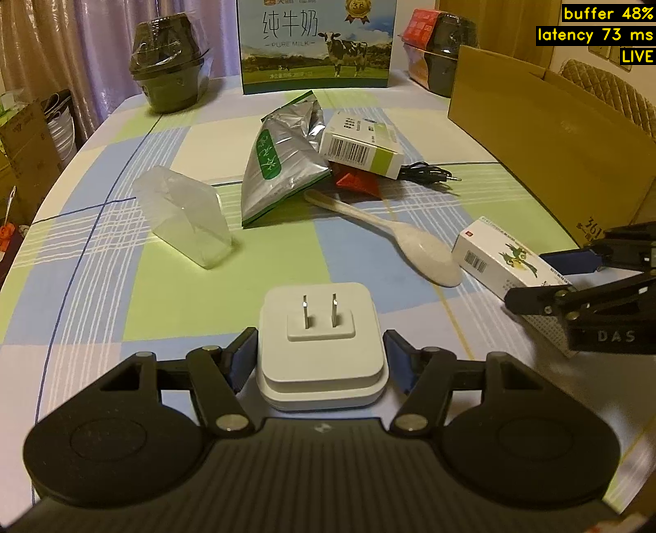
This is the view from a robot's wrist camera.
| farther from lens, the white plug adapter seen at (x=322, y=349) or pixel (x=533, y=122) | pixel (x=533, y=122) |
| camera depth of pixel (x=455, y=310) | 0.194 m |
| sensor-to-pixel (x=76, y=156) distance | 0.356 m |
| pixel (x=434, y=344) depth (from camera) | 0.177 m |
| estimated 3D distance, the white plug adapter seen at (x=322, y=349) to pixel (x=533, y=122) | 0.337 m |
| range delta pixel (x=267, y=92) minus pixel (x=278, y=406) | 0.353 m |
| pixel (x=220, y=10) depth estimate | 0.979 m |
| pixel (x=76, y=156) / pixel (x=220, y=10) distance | 1.151 m |
